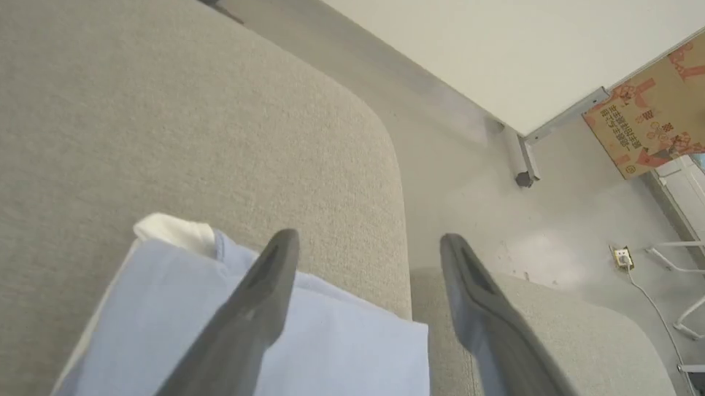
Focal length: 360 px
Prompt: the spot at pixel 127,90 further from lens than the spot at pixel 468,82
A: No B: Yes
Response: A

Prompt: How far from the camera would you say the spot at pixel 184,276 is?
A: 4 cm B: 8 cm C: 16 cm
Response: C

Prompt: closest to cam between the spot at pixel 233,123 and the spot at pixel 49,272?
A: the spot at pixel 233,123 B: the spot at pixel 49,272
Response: B

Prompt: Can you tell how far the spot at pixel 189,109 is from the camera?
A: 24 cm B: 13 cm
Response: A

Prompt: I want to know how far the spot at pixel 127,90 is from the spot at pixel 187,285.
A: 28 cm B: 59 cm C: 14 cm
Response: C

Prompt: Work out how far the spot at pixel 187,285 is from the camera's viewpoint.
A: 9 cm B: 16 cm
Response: B

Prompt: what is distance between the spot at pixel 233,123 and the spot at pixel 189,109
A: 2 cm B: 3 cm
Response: B

